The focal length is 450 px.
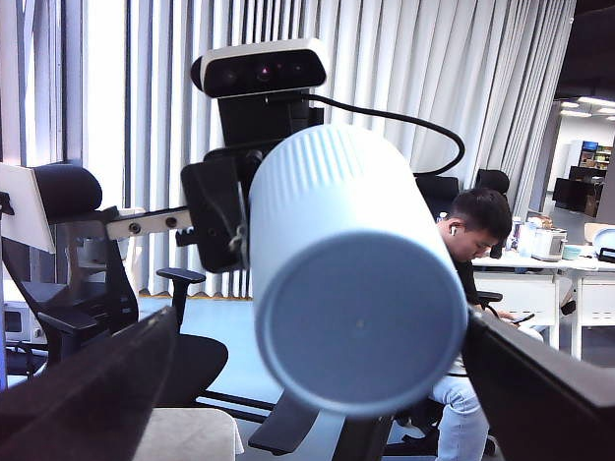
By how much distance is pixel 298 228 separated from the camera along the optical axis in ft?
0.347

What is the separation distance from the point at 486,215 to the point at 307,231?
4.571 ft

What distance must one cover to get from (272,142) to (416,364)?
17.4cm

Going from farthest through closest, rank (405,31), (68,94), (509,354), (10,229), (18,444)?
(405,31), (68,94), (10,229), (509,354), (18,444)

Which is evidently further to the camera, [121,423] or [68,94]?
[68,94]

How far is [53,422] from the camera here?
0.081 meters

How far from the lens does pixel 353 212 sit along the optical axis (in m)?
0.104

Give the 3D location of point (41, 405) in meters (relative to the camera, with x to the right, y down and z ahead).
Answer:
(-0.047, 0.031, 0.080)

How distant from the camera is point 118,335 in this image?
0.359ft

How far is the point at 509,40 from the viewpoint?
10.397ft

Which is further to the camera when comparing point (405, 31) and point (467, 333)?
point (405, 31)

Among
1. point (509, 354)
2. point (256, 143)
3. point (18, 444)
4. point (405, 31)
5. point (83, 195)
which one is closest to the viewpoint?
point (18, 444)

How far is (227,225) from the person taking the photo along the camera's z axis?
0.220 m

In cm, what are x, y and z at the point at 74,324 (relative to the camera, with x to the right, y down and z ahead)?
(-71.5, 29.0, 139.6)

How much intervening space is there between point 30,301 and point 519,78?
3.297 meters

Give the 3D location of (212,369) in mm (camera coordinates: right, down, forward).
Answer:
(-365, 531, 1724)

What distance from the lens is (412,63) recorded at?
3.144 meters

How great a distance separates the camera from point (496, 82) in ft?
10.581

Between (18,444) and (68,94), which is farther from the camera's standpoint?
(68,94)

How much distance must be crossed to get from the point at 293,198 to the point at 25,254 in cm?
186.3

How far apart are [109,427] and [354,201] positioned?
0.074 m

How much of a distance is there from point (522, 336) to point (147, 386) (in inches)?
3.64

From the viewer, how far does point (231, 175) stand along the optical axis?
21.9 cm
